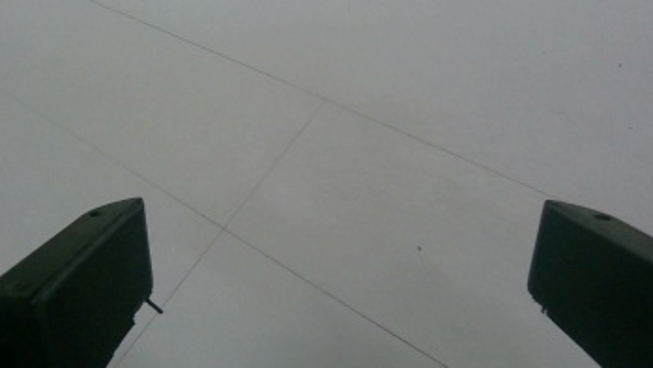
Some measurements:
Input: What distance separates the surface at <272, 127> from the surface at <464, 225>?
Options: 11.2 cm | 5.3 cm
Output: 11.2 cm
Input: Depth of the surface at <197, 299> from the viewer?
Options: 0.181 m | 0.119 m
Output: 0.181 m
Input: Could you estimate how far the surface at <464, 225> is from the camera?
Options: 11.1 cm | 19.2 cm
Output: 19.2 cm
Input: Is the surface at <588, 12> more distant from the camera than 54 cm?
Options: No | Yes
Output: No
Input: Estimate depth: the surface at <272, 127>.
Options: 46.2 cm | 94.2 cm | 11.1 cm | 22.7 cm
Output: 22.7 cm
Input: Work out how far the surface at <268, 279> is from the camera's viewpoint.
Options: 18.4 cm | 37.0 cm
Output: 18.4 cm
